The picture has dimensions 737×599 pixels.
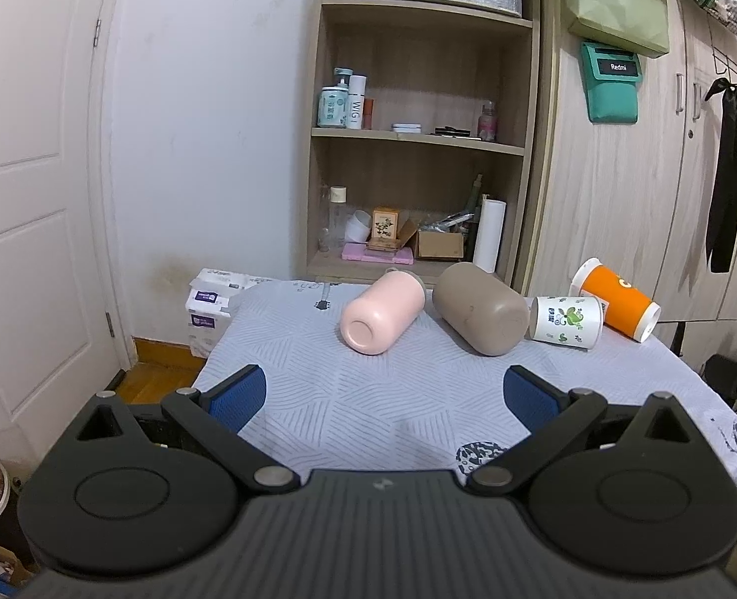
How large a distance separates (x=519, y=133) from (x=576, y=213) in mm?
218

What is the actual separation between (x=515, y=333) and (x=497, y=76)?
2.720ft

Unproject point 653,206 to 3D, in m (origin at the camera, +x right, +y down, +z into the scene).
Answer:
(0.659, -0.208, 0.655)

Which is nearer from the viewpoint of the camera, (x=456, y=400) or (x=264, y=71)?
(x=456, y=400)

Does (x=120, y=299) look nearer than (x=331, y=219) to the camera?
No

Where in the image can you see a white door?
(32, 223)

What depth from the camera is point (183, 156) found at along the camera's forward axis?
1052 millimetres

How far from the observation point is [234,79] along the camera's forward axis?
37.42 inches

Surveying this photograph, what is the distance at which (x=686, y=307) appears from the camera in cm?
75.6

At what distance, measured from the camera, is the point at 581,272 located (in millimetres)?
484

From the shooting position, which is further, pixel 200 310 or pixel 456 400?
pixel 200 310

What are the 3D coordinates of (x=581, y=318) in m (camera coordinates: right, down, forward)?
(0.244, 0.025, 0.377)

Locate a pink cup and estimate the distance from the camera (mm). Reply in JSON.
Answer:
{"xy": [381, 313], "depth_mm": 359}

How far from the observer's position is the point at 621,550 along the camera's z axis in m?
0.04

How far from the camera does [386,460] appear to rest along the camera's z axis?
0.812ft

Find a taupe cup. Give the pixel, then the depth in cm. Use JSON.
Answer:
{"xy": [481, 313], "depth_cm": 36.6}

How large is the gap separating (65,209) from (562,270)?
1.44 meters

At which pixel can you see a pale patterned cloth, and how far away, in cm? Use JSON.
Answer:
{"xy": [326, 398], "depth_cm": 30.9}

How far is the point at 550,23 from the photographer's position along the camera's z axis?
1.782 ft

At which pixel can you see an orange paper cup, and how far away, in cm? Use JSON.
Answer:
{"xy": [618, 298], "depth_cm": 43.6}

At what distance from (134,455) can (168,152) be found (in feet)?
4.18

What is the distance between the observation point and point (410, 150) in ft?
3.17
